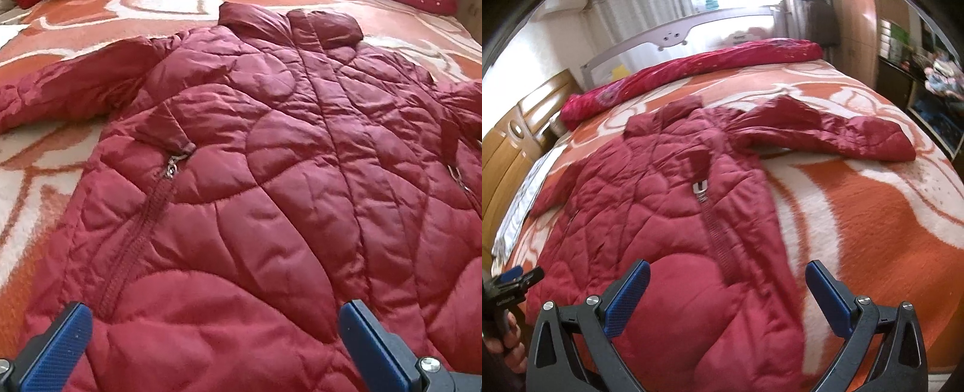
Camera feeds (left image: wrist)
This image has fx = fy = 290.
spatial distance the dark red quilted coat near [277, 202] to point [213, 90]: 15 centimeters.
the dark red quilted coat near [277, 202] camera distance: 22 centimeters.
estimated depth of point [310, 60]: 37 centimeters.
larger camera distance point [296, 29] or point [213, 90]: Point [296, 29].
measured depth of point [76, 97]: 30 centimeters.
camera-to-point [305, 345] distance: 15 centimeters.
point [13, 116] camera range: 30 centimeters.
